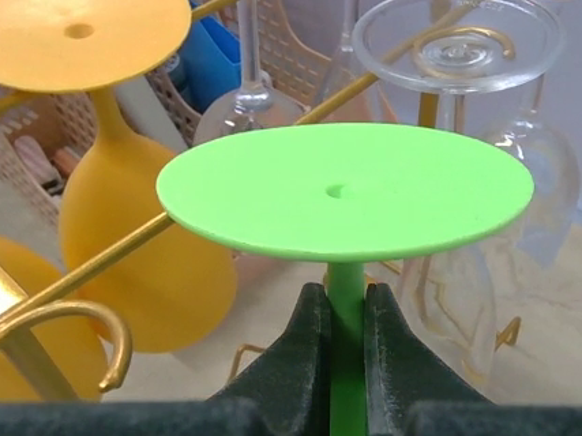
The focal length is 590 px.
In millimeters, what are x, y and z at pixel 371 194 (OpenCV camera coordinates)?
(16, -5, 117)

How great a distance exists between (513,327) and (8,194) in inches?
21.62

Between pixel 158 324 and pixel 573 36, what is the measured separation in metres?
0.430

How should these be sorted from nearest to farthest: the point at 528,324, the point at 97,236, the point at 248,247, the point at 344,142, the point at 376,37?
the point at 248,247 → the point at 344,142 → the point at 376,37 → the point at 97,236 → the point at 528,324

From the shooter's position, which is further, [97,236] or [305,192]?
[97,236]

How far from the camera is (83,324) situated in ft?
0.928

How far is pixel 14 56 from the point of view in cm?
19.8

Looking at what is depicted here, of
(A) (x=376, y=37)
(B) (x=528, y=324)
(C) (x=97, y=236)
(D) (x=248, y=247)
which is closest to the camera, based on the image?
(D) (x=248, y=247)

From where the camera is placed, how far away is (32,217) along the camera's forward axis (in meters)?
0.655

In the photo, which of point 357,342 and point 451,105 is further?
point 451,105

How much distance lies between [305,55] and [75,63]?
1.711ft

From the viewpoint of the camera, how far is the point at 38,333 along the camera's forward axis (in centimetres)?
25.2

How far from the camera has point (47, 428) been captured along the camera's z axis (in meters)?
0.035

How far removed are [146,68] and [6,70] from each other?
0.042 metres

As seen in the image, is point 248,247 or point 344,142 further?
point 344,142

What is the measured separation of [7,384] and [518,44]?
0.230 metres

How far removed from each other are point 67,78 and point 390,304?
5.04 inches

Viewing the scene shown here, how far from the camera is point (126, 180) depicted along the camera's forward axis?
0.252 meters

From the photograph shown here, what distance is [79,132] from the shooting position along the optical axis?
2.161 ft

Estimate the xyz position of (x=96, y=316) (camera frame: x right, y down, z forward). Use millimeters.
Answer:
(-42, 22, 135)

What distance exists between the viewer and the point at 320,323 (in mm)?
112

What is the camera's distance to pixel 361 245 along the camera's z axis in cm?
9.7

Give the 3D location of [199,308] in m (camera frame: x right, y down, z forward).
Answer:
(-0.044, 0.045, 0.297)
